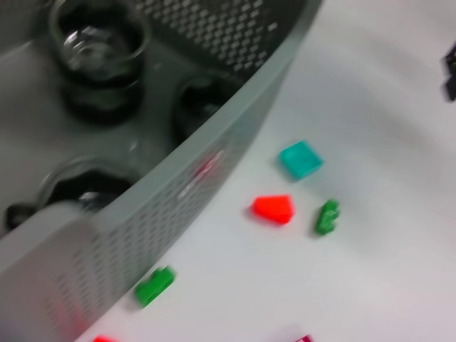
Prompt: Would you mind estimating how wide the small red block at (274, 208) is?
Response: 2.2 cm

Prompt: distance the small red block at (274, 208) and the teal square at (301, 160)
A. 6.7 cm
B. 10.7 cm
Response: A

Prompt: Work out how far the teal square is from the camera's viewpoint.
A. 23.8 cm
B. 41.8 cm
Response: B

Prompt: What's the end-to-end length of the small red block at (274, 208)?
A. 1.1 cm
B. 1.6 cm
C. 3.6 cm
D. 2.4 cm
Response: C

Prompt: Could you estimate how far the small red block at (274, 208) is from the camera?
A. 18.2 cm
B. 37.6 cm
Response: B

